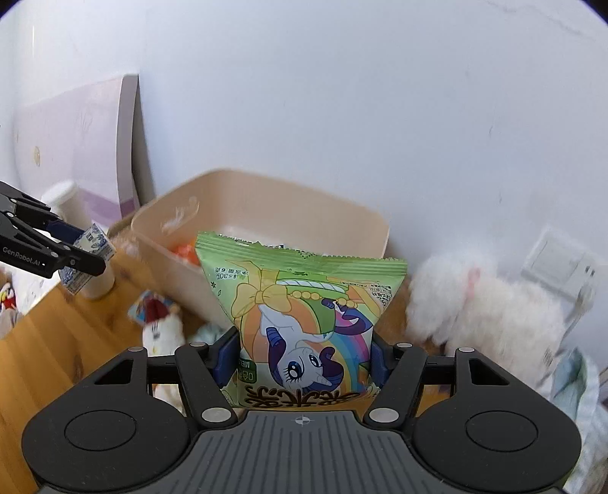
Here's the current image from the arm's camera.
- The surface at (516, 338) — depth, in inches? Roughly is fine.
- The depth is 9 inches.
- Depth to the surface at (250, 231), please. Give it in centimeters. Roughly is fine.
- It's 48 centimeters away.
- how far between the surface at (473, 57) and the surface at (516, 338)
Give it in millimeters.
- My estimate is 329 millimeters.
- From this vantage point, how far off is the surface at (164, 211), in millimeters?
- Maybe 369 millimeters.
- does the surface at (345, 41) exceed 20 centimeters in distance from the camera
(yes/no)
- yes
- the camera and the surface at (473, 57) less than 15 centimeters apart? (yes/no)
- no
